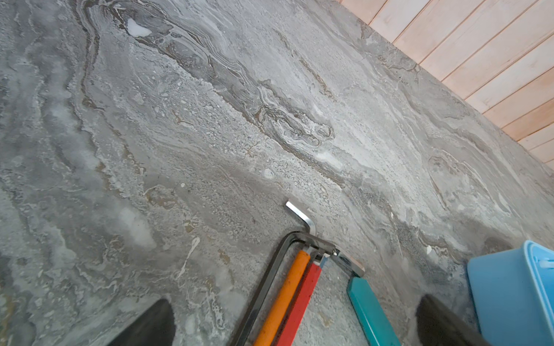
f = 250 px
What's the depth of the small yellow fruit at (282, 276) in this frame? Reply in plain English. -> I can't find the small yellow fruit in this picture.
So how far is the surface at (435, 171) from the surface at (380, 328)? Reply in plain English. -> Straight-line distance, the surface at (435, 171) to the surface at (380, 328): 25.1 cm.
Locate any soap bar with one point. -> I'd need a view that shows the soap bar, and this one doesn't.
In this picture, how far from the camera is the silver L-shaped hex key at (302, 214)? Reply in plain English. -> The distance between the camera and the silver L-shaped hex key at (302, 214) comes out to 23.3 cm.
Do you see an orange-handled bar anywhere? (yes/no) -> Yes.
